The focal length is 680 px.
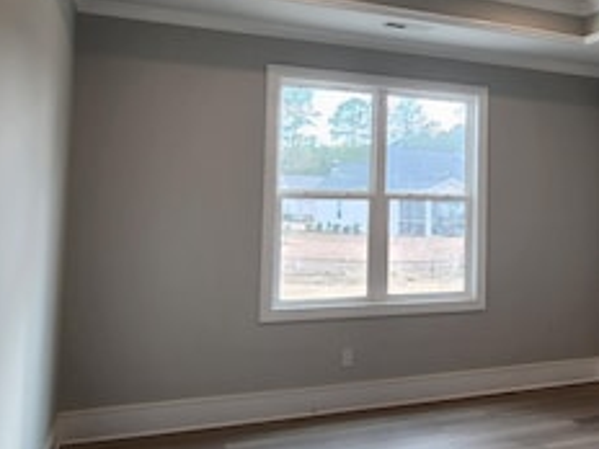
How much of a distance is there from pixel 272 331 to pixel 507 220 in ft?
6.30

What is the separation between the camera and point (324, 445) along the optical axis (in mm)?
4133

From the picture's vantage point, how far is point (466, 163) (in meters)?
5.09

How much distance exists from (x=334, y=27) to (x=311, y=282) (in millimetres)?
1736

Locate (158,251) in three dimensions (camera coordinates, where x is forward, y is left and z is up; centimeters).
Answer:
(453, 80, -15)

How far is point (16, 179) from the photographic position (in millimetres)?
2673

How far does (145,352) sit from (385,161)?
197 centimetres

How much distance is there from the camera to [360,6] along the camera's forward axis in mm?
4075

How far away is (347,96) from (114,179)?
158 cm

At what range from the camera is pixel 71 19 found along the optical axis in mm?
4086

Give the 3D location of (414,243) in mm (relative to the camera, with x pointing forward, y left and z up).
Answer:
(5027, -870, -144)

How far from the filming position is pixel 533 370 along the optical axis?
512 centimetres

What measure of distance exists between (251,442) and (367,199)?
1.75m

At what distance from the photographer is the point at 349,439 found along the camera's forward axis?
13.8 feet

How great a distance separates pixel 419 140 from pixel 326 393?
1.90m

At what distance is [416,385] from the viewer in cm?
492

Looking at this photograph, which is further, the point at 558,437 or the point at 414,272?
the point at 414,272

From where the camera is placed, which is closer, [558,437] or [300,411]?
[558,437]

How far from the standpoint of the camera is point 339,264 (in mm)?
4892

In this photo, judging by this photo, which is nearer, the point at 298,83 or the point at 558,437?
the point at 558,437

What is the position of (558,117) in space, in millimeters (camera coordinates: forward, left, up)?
(5140, -2079, 858)
